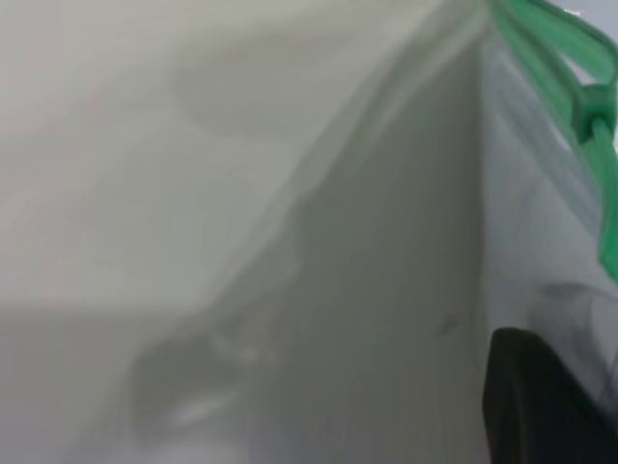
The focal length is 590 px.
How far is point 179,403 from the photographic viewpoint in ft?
0.546

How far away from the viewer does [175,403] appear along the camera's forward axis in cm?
16.6

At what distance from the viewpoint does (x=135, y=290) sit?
0.168 meters

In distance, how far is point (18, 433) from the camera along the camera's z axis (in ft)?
0.473

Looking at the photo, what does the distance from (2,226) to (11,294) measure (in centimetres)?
1.8

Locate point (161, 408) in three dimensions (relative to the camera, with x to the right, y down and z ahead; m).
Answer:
(-0.042, 0.047, 0.164)

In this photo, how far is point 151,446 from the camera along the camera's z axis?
161mm

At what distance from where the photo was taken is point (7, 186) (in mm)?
156

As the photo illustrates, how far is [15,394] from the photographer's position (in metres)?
0.145

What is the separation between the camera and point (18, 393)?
0.478 feet

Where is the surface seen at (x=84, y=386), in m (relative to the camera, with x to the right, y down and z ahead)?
(-0.061, 0.039, 0.157)

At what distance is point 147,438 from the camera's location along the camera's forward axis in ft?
0.527

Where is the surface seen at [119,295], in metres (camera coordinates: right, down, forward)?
(-0.055, 0.016, 0.165)

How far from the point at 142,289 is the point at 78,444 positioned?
43 mm
